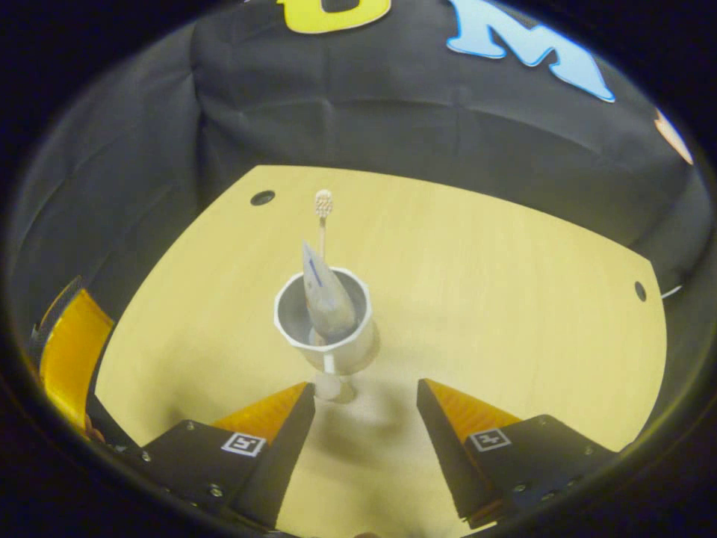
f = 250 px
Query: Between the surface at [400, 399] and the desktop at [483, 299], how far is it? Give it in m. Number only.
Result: 0.179
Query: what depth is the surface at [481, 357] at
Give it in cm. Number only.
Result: 23.9
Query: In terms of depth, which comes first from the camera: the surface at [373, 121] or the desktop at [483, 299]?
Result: desktop at [483, 299]
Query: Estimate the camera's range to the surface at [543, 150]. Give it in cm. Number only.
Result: 32.2
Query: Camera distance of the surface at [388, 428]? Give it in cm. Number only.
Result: 20.0
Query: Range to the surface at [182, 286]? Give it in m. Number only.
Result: 0.327
